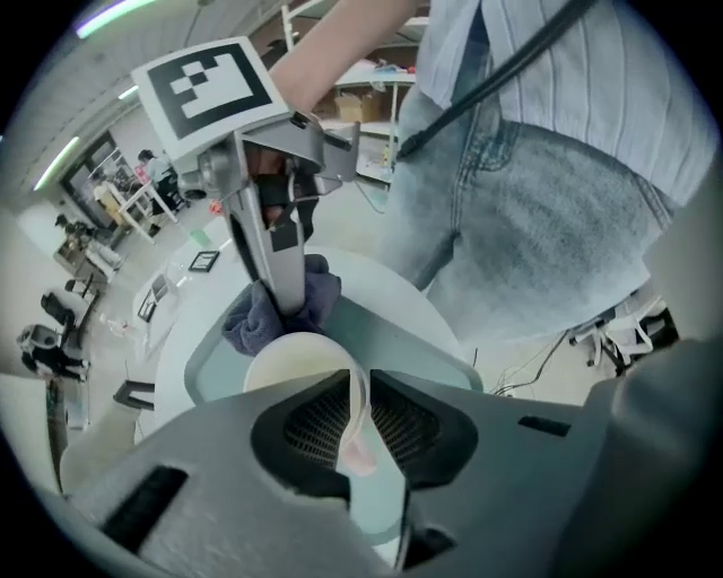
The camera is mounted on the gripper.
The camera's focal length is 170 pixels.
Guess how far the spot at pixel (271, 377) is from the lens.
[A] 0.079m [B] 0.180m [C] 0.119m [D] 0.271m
[C] 0.119m
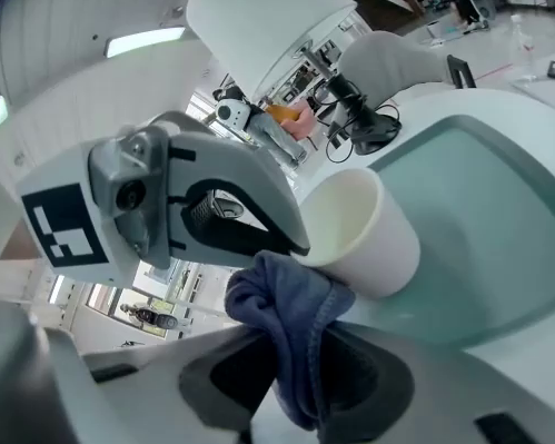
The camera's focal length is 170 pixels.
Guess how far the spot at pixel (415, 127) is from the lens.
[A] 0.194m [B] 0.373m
[A] 0.194m
